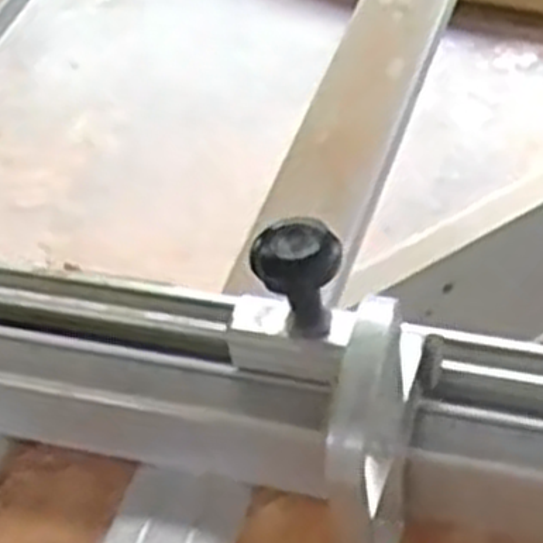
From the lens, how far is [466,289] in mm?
1610

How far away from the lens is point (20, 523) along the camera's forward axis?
27.90 inches

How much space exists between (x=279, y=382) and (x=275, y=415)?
0.021m

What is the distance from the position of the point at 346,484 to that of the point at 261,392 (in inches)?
6.14

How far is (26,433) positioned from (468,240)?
94.8 centimetres

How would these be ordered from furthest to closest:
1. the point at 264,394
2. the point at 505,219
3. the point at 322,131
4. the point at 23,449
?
the point at 505,219
the point at 322,131
the point at 23,449
the point at 264,394

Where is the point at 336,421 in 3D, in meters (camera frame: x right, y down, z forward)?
(0.030, 0.068, 0.505)

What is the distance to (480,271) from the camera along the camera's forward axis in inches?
63.19

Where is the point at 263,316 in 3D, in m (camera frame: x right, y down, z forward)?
(-0.005, 0.026, 0.645)

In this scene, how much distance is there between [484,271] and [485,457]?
1018 mm

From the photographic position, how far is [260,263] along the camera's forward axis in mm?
589

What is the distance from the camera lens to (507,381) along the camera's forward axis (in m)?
0.621

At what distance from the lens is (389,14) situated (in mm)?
1063

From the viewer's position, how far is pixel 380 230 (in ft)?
7.266

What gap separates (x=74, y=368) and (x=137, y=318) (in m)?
0.050

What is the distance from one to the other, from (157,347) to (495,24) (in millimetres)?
2121

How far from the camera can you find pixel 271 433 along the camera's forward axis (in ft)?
2.160

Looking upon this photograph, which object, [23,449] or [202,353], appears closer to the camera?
[202,353]

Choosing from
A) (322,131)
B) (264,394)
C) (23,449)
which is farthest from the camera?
(322,131)

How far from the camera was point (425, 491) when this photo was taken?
0.628m

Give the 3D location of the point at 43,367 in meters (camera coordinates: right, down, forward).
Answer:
(-0.142, 0.060, 0.700)
